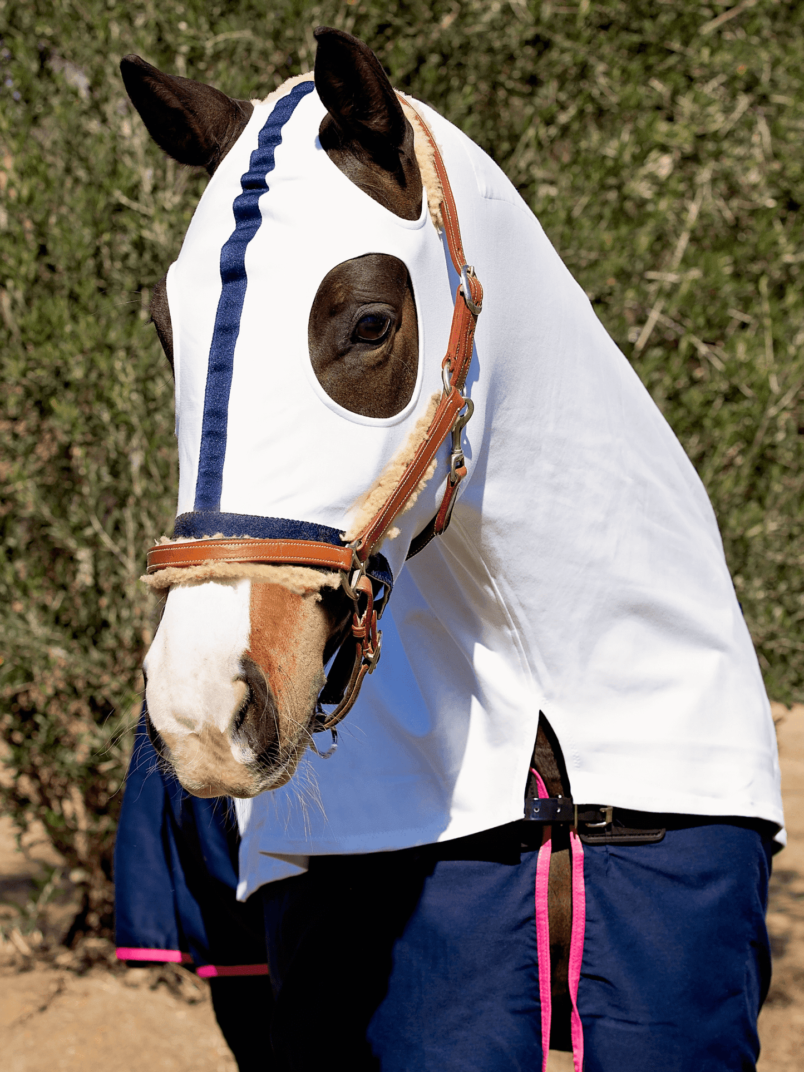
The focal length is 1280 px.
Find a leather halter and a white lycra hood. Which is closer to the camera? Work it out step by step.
Leather halter: at (388, 510), depth ~ 109.9 cm
White lycra hood: at (516, 549), depth ~ 125.2 cm
Depths: 109.9 < 125.2
Closer: leather halter
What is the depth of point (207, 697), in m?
0.99
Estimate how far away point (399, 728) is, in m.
1.34
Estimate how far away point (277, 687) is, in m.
1.02
